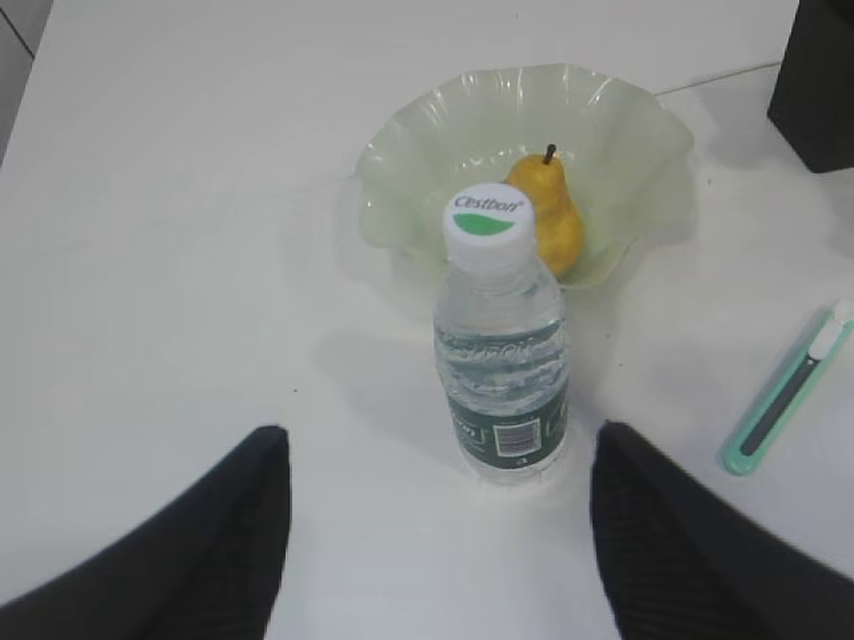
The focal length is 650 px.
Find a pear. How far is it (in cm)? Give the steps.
Location: (553, 220)
Opposite edges: (527, 156), (576, 262)
Size in the image = √((576 − 527)² + (262 − 156)²) = 117 px
True size ≈ 7.3 cm
Depth = focal length × true size ÷ size in the image = 650 × 7.3 ÷ 117 = 40.6 cm
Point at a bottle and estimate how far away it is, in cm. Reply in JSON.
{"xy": [503, 360], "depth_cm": 26.0}
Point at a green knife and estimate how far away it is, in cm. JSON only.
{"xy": [786, 399], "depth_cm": 35.0}
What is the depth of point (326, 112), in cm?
59.0
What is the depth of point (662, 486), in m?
0.09
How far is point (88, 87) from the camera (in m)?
0.68
